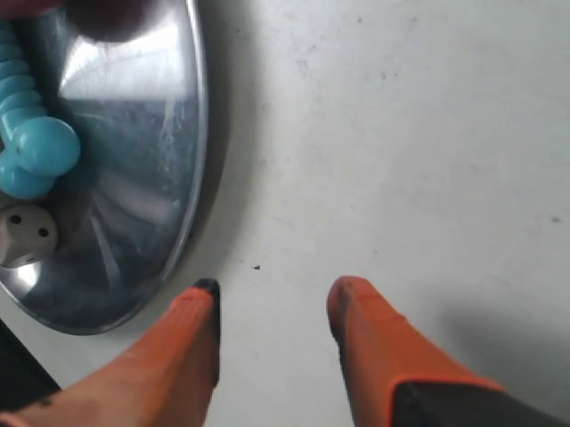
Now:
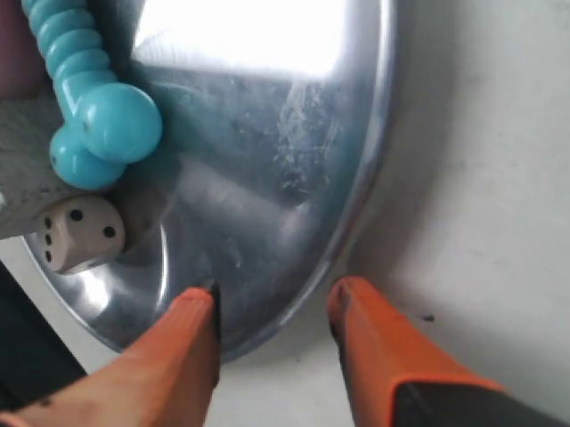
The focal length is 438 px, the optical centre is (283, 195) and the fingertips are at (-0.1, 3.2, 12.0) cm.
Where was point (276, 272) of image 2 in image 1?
[162, 252]
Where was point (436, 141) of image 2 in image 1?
[250, 147]
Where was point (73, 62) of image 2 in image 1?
[9, 101]
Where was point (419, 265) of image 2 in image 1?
[248, 232]
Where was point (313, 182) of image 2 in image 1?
[181, 185]
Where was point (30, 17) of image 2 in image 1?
out of view
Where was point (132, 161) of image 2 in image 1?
[57, 175]
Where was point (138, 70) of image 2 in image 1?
[64, 105]
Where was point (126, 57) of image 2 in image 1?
[55, 95]
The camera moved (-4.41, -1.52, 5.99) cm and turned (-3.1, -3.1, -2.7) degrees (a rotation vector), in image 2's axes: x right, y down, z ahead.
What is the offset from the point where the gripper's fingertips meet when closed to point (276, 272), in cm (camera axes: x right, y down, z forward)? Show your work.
Same point in image 1: (162, 252)
Lens distortion: small
Corrected for the turn = (162, 252) rotated by (3.1, 3.1, 2.7) degrees = (186, 222)
Parallax in x = 186 - 276 = -90 px
Pixels from centre = 186 - 283 = -97 px
Depth = (focal length × move right - pixels from centre × move ahead) / parallax = (438 × (-4.41) - (-97) × 5.99) / (-90) = (-1931.58 - (-581.03)) / (-90) = -1350.55 / (-90) = 15.0 cm
Right of the camera = (x - centre x) × depth / focal length = (276 - 283) × 15.0 / 438 = -0.2 cm
Down from the camera = (y - centre y) × depth / focal length = (272 - 195) × 15.0 / 438 = 2.6 cm
Offset = (right, down, depth) - fingertips = (-0.2, 2.6, 15.0) - (-0.1, 3.2, 12.0) = (-0.1, -0.6, 3.0) cm
Is that point where the fingertips would close? no
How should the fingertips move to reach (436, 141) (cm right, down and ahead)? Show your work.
Same point in image 1: (250, 147)
Lens distortion: small
Corrected for the turn = (250, 147) rotated by (3.1, 3.1, 2.7) degrees = (276, 122)
Parallax in x = 276 - 436 = -160 px
Pixels from centre = 276 - 283 = -7 px
Depth = (focal length × move right - pixels from centre × move ahead) / parallax = (438 × (-4.41) - (-7) × 5.99) / (-160) = (-1931.58 - (-41.93)) / (-160) = -1889.65 / (-160) = 11.8 cm
Right of the camera = (x - centre x) × depth / focal length = (436 - 283) × 11.8 / 438 = 4.1 cm
Down from the camera = (y - centre y) × depth / focal length = (141 - 195) × 11.8 / 438 = -1.5 cm
Offset = (right, down, depth) - fingertips = (4.1, -1.5, 11.8) - (-0.1, 3.2, 12.0) = (4.2, -4.7, -0.2) cm
Is that point where the fingertips would close? no
